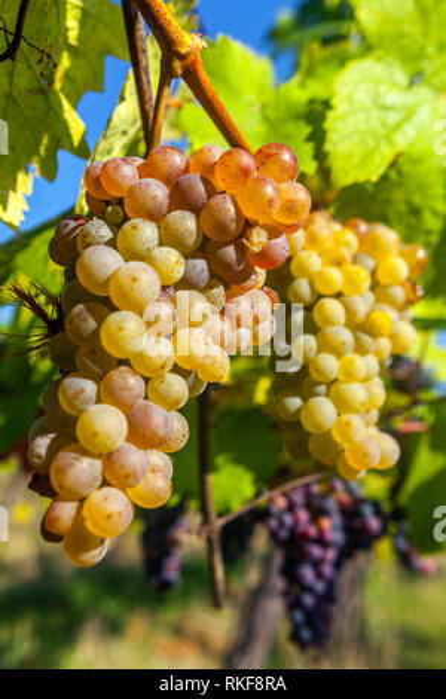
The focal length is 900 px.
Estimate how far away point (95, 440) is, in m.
0.274
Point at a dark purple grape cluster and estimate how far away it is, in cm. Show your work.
Location: (320, 549)
Endpoints: (299, 646), (336, 479)
Span in pixels = √((336 − 299)² + (646 − 479)²) = 171 px
Physical span ≈ 10.8 cm
Distance from the camera = focal length × physical span ÷ span in pixels = 900 × 10.8 ÷ 171 = 56.8 cm
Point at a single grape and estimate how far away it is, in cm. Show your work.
Location: (134, 286)
Endpoints: (115, 305), (152, 268)
Span in pixels = √((152 − 115)² + (305 − 268)²) = 52 px
Physical span ≈ 1.6 cm
Distance from the camera = focal length × physical span ÷ span in pixels = 900 × 1.6 ÷ 52 = 27.7 cm
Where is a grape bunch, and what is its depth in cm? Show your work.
Location: (153, 321)
Endpoints: (64, 548), (231, 149)
Span in pixels = √((231 − 64)² + (548 − 149)²) = 433 px
Physical span ≈ 13.9 cm
Distance from the camera = focal length × physical span ÷ span in pixels = 900 × 13.9 ÷ 433 = 28.9 cm
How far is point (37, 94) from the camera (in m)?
0.356
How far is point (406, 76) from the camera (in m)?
0.419
